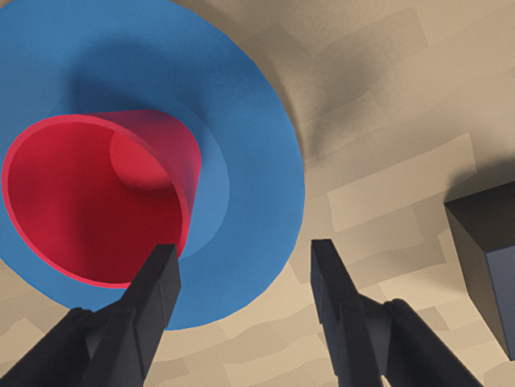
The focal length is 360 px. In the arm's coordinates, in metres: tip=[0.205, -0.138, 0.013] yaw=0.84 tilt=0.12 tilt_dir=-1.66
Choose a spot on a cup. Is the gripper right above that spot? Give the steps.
Cup: at (102, 191)
Going straight down, the gripper lands at: (259, 196)
Gap right in the picture ≈ -0.097 m
Gap up in the picture ≈ 0.010 m
Picture right, in the arm's axes = (cos(yaw), sin(yaw)) = (cos(0.84), sin(0.84)) = (0.667, 0.745)
Picture up, in the arm's axes = (-sin(yaw), cos(yaw)) = (-0.745, 0.667)
Move = gap right · picture right + gap up · picture up = -0.097 · (0.667, 0.745) + 0.010 · (-0.745, 0.667) = (-0.072, -0.066) m
Goal = tip + move = (0.205, -0.138) + (-0.072, -0.066) = (0.133, -0.204) m
Length of the move = √((-0.072)² + (-0.066)²) = 0.098 m
Lined up (within 0.02 m)? 0.098 ≥ 0.02, so no
